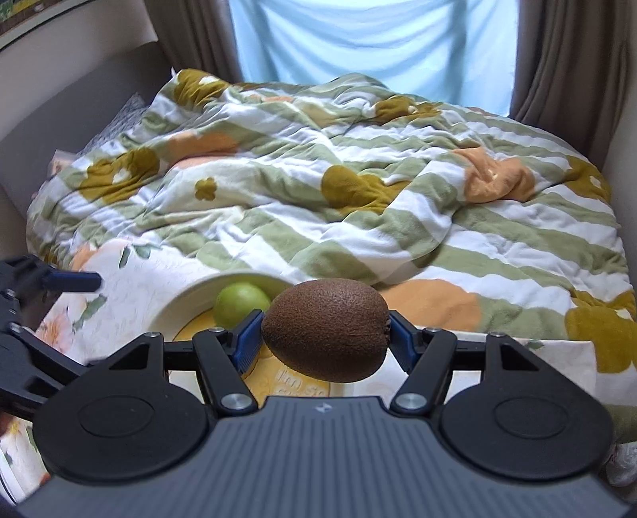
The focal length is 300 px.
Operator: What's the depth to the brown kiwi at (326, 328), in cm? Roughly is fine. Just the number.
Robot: 11
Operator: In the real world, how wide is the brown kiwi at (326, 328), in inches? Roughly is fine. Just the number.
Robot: 2
